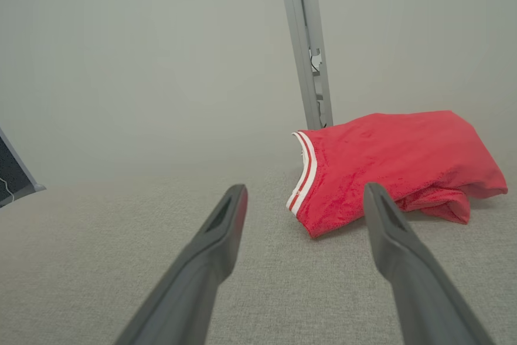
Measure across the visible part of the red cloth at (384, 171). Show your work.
Actual size ≈ 20.1 cm
Edges: (299, 179), (494, 161)
Size in pixels = sqrt((494 - 299)^2 + (179 - 161)^2) = 196 px
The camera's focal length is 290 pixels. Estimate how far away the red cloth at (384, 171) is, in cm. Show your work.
Depth = focal length * actual size / size in pixels = 290 * 20.1 / 196 = 29.7 cm
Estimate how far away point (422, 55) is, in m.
0.638
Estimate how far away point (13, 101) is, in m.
0.806
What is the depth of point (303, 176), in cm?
32.2
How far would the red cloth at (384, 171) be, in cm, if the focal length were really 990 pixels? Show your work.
Depth = focal length * actual size / size in pixels = 990 * 20.1 / 196 = 101.5 cm
